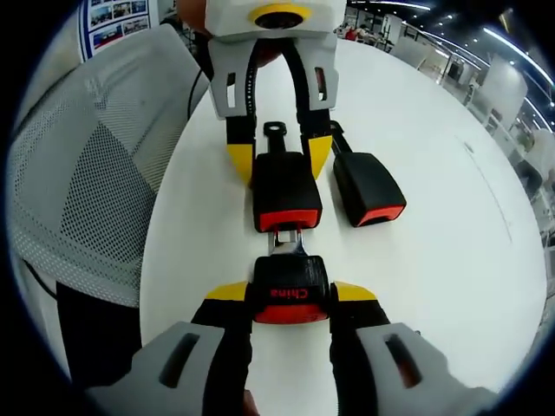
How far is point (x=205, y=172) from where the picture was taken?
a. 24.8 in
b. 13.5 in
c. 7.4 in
c.

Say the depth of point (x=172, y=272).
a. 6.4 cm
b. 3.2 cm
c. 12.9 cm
c.

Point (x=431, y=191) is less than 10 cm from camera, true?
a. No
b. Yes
a.

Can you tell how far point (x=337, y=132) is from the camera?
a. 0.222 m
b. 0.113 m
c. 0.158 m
a.

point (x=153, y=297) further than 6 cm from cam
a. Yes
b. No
a.

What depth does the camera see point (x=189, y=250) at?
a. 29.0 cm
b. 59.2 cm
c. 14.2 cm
c.

